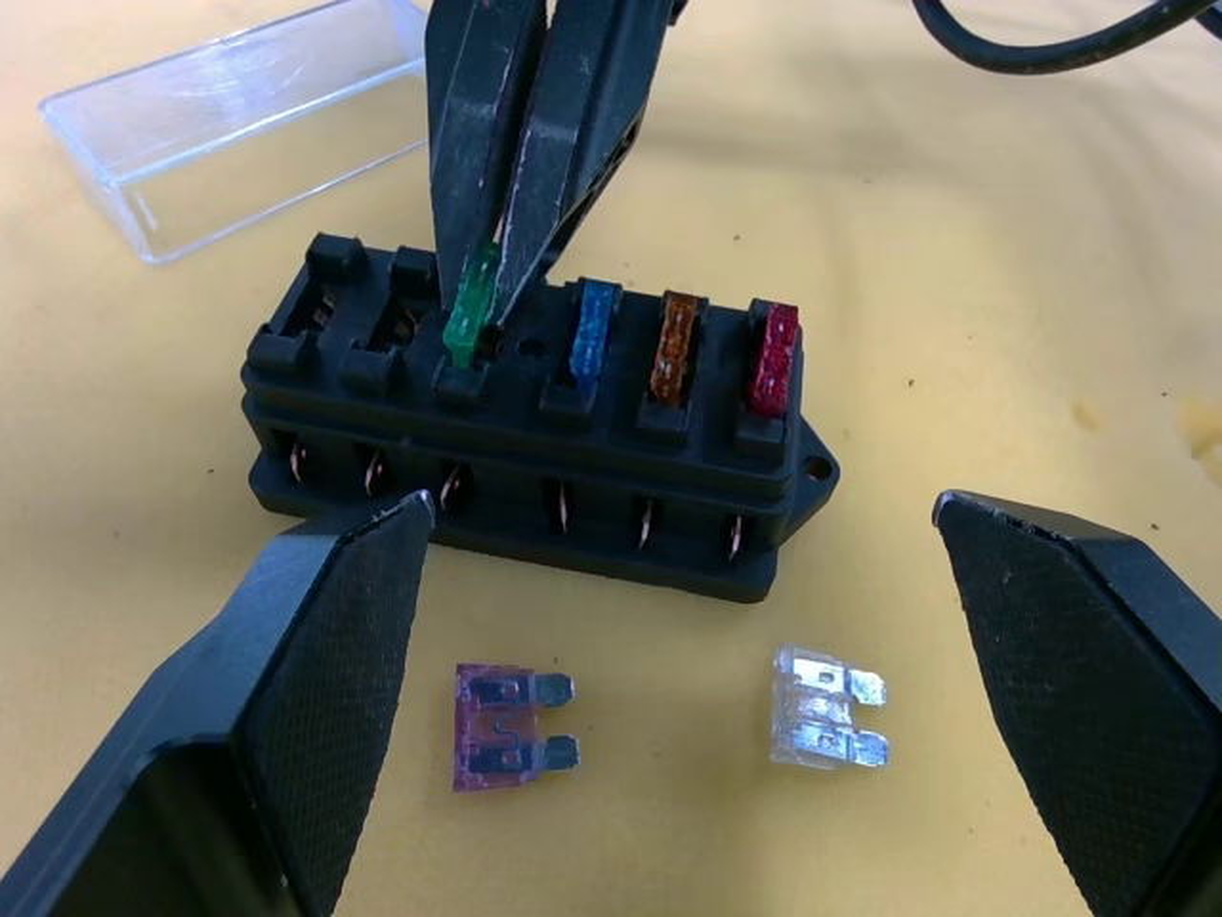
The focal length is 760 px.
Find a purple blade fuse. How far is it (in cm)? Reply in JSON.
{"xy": [506, 725], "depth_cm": 12.1}
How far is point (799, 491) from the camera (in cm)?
14.7
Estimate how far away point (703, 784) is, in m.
0.124
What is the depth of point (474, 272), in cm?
12.3
